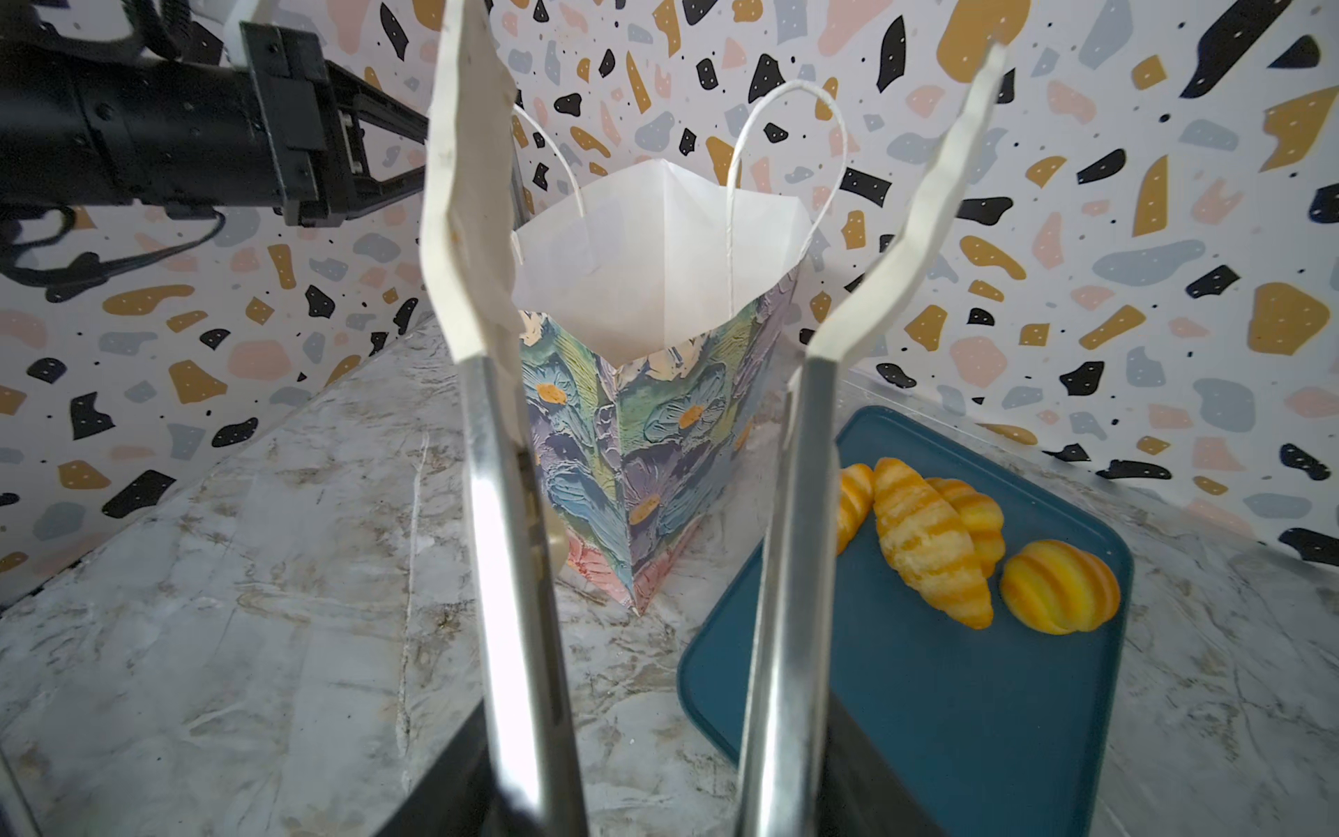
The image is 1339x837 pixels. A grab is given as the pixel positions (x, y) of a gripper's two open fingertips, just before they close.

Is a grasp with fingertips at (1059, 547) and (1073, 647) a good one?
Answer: Yes

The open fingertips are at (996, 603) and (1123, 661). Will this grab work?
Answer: No

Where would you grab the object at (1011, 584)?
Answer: [[999, 564], [1119, 621]]

